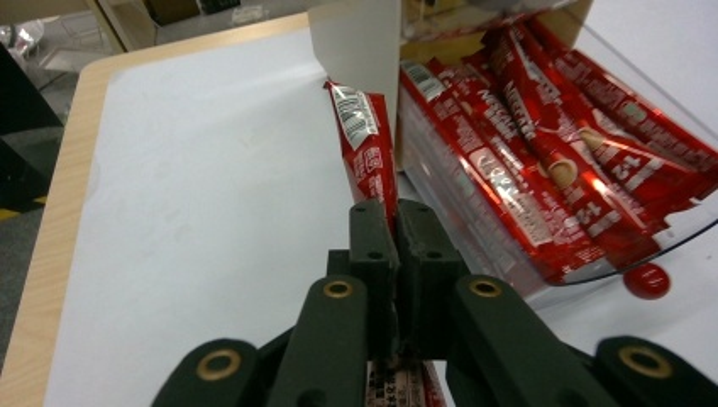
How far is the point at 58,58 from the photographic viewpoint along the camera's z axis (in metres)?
1.610

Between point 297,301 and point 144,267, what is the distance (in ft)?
0.327

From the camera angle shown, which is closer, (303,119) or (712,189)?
(712,189)

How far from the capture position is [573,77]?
0.703 feet

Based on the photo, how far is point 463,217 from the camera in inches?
7.28

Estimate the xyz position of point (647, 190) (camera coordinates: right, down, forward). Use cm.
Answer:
(14.2, -0.6, 18.0)

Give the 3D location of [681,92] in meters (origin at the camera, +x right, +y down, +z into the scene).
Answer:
(0.265, -0.092, 0.300)

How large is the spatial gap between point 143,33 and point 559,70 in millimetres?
1907

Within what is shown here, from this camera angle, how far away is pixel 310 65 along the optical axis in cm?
35.5

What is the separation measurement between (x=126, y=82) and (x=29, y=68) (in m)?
1.778

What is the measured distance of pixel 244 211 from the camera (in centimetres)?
24.7

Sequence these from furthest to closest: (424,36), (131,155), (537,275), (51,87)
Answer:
(51,87)
(131,155)
(424,36)
(537,275)

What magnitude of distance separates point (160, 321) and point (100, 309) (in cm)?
3.8

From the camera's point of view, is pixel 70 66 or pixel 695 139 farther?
pixel 70 66

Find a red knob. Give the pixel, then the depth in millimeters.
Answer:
(646,280), 163 millimeters

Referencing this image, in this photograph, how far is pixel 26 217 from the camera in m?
1.052

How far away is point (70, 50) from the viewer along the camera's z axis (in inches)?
64.77

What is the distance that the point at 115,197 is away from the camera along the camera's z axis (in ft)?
0.853
